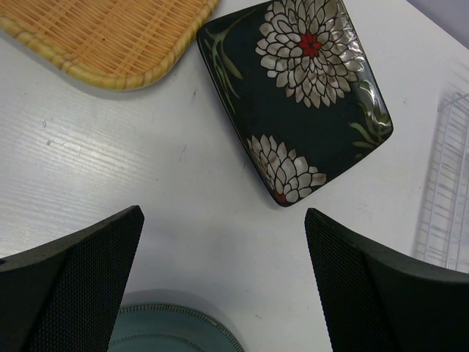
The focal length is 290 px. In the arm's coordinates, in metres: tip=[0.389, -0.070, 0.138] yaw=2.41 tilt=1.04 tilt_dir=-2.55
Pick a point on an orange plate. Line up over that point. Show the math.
Orange plate: pixel (110, 37)
Going straight down, the gripper lands at: (175, 210)
Error right in the picture ≈ -0.064 m
Error up in the picture ≈ 0.144 m
Picture right, in the arm's axes = (cos(yaw), sin(yaw)) = (cos(2.41), sin(2.41)) = (-0.744, 0.668)
Picture up, in the arm's axes = (-sin(yaw), cos(yaw)) = (-0.668, -0.744)
Move = error right * picture right + error up * picture up = -0.064 * (-0.744, 0.668) + 0.144 * (-0.668, -0.744) = (-0.049, -0.150) m
New position = tip + move = (0.389, -0.070) + (-0.049, -0.150) = (0.340, -0.220) m
Distance to move = sqrt((-0.049)^2 + (-0.150)^2) = 0.158 m
Lined up before the move (within 0.02 m)? 0.158 >= 0.02, so no
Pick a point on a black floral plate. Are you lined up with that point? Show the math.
Black floral plate: pixel (300, 95)
Going straight down, the gripper lands at: (175, 210)
Error right in the picture ≈ 0.131 m
Error up in the picture ≈ 0.127 m
Picture right, in the arm's axes = (cos(yaw), sin(yaw)) = (cos(2.41), sin(2.41)) = (-0.744, 0.668)
Picture up, in the arm's axes = (-sin(yaw), cos(yaw)) = (-0.668, -0.744)
Move = error right * picture right + error up * picture up = 0.131 * (-0.744, 0.668) + 0.127 * (-0.668, -0.744) = (-0.182, -0.007) m
New position = tip + move = (0.389, -0.070) + (-0.182, -0.007) = (0.207, -0.077) m
Distance to move = sqrt((-0.182)^2 + (-0.007)^2) = 0.182 m
Lined up (within 0.02 m)? 0.182 >= 0.02, so no
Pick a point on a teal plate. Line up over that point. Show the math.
Teal plate: pixel (168, 334)
Going straight down, the gripper lands at: (175, 210)
Error right in the picture ≈ -0.003 m
Error up in the picture ≈ -0.107 m
Picture right, in the arm's axes = (cos(yaw), sin(yaw)) = (cos(2.41), sin(2.41)) = (-0.744, 0.668)
Picture up, in the arm's axes = (-sin(yaw), cos(yaw)) = (-0.668, -0.744)
Move = error right * picture right + error up * picture up = -0.003 * (-0.744, 0.668) + (-0.107) * (-0.668, -0.744) = (0.074, 0.078) m
New position = tip + move = (0.389, -0.070) + (0.074, 0.078) = (0.463, 0.008) m
Distance to move = sqrt(0.074^2 + 0.078^2) = 0.108 m
Lined up before the move (within 0.02 m)? 0.108 >= 0.02, so no
